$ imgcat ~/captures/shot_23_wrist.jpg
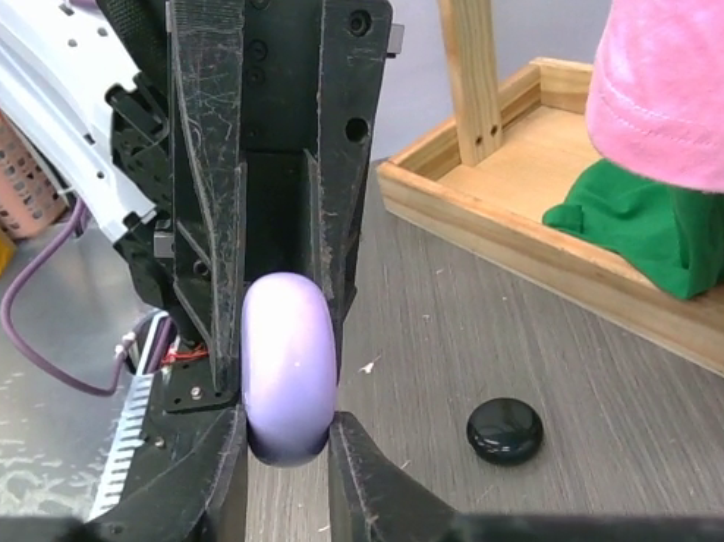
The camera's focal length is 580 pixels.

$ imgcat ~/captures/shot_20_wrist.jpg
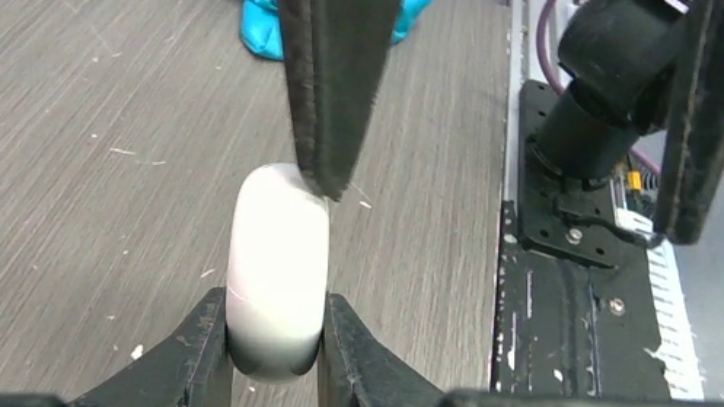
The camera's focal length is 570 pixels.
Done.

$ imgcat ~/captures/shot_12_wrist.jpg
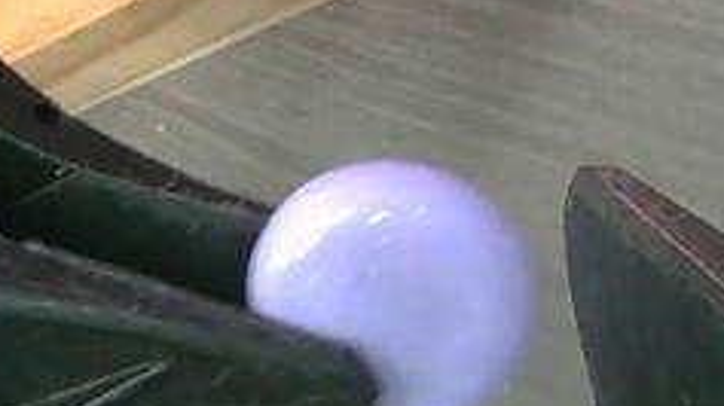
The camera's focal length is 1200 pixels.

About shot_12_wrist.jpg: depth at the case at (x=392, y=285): 19.9 centimetres
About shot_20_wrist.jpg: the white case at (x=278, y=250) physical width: 2.0 centimetres
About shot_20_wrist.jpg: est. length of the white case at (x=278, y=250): 4.5 centimetres
